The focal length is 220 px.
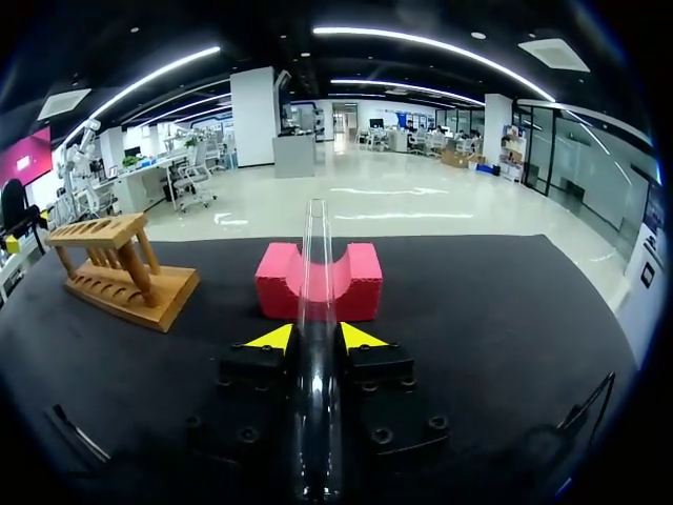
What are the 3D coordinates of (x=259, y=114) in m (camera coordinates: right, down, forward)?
(-1.361, -2.813, 4.053)

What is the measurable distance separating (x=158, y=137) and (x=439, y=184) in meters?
7.171

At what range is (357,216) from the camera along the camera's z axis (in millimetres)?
2284

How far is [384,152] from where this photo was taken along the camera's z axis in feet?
17.807

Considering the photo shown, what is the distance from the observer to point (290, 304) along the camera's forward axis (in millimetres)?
141

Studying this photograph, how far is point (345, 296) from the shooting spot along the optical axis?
13.6 centimetres

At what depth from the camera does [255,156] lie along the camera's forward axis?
14.863 ft

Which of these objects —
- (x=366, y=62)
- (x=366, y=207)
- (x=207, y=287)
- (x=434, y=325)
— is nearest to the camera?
(x=434, y=325)

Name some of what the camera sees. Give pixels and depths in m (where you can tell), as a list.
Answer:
- clear glass test tube [317, 305]
- pink foam block [279, 282]: 0.134 m

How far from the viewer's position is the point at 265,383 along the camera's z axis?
0.064 meters

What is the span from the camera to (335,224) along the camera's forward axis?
6.989 feet

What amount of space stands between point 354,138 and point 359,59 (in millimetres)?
2289

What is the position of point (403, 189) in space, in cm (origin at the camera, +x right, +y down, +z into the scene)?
(117.1, -79.8, 301.4)

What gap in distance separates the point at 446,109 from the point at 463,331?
23.861ft

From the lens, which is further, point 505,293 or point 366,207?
point 366,207

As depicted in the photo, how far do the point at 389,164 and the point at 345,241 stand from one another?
4.562 metres

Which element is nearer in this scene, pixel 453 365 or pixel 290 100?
pixel 453 365

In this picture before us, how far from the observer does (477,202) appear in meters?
2.670
